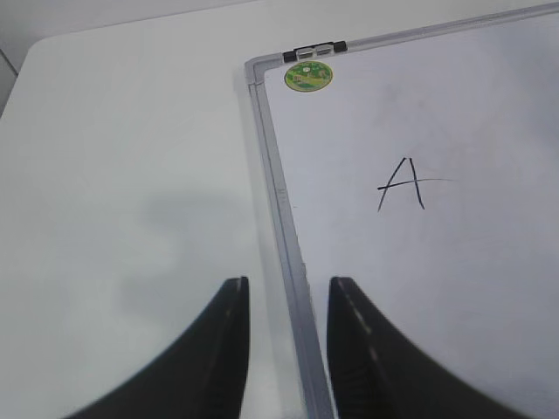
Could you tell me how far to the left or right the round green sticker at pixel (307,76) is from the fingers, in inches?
right 1.1 in

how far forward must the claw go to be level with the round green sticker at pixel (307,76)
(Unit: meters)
0.410 m

